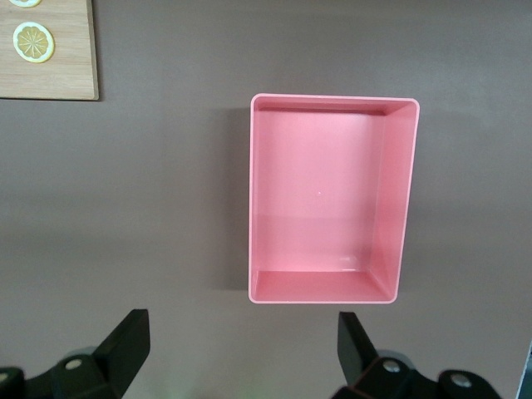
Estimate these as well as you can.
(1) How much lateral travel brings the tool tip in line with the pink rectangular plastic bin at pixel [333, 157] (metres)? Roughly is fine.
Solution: right 0.13m
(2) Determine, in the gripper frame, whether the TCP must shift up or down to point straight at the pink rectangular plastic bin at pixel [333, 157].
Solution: up
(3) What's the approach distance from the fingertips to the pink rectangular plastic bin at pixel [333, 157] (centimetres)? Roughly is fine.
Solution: 42cm
